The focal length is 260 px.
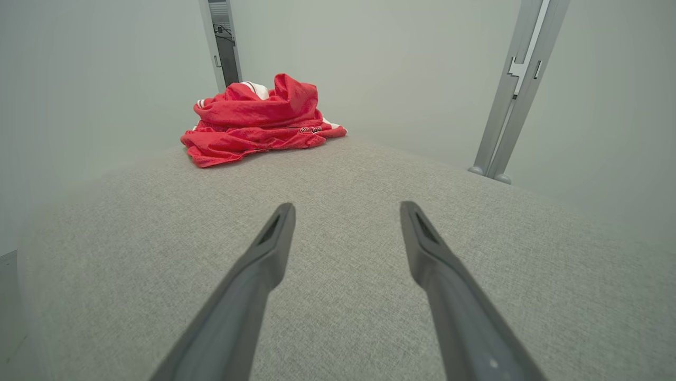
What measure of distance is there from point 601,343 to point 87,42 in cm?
104.0

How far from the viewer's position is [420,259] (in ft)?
0.278

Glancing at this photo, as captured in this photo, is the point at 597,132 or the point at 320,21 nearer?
the point at 597,132

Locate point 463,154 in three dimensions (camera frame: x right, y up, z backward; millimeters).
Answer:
(339, 95, -703)

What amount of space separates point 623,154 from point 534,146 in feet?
0.515

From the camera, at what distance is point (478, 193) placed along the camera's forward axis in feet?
1.115

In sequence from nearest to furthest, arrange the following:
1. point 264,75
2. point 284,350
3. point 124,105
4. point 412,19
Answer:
point 284,350, point 412,19, point 124,105, point 264,75

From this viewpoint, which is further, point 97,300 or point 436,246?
point 97,300

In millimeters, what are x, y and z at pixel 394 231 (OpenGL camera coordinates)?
(58, -43, -269)

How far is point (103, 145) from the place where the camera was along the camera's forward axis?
0.726 meters

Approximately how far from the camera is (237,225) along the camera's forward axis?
283mm

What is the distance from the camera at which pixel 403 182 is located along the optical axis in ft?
1.159

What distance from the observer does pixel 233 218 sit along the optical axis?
0.965 ft

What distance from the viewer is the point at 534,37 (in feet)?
1.695

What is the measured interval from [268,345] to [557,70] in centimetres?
69.4

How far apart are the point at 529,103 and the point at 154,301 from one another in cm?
73.5

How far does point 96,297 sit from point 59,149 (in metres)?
0.701

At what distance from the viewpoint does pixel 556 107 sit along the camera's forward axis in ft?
1.774

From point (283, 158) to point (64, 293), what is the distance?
0.292 meters

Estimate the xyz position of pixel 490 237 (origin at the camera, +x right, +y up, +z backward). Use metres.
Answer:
(0.154, -0.049, -0.262)

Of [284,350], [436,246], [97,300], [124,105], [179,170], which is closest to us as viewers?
[436,246]

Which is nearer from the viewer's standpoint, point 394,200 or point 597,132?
point 394,200

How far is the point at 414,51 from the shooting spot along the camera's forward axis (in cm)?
67.1
